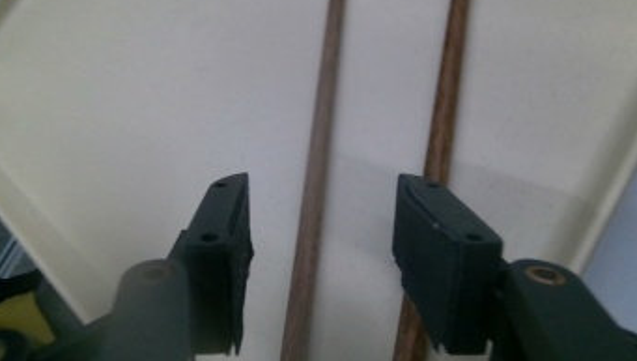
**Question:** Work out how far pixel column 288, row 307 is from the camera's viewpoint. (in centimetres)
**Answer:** 13.0 centimetres.

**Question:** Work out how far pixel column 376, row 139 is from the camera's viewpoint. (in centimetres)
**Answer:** 14.2 centimetres.

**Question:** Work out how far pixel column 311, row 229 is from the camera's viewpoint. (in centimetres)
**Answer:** 13.8 centimetres.

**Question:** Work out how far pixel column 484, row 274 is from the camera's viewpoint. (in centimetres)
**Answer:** 6.9 centimetres.

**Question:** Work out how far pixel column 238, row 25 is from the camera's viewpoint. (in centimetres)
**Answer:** 18.8 centimetres.

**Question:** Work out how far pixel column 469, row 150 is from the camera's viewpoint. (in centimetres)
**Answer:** 12.9 centimetres.

